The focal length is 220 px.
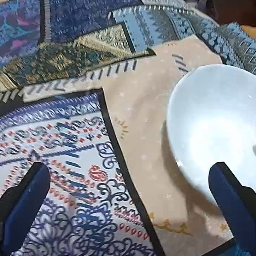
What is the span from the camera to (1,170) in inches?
7.18

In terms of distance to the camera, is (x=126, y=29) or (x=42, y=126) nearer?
(x=42, y=126)

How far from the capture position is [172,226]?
6.66 inches

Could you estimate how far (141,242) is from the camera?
15.9 cm

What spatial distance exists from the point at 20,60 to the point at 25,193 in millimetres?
281

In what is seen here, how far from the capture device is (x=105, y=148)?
20.6cm

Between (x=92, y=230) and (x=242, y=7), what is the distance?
7.097 feet

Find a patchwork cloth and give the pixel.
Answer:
(58, 75)

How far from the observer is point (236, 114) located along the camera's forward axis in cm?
21.4

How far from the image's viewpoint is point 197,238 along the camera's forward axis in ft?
0.535

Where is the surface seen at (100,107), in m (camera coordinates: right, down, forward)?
(-0.028, -0.021, 0.223)

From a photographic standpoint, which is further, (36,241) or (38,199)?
(36,241)

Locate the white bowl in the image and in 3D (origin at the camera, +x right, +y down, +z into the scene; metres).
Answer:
(220, 125), at (0.098, -0.002, 0.216)

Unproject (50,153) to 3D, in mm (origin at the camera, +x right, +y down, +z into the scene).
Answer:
(-73, 25, 196)

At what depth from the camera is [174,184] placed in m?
0.191

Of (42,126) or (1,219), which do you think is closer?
(1,219)

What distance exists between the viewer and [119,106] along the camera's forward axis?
0.741 feet

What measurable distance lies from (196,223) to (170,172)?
0.054 m

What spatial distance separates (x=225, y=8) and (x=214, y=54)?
5.672 ft
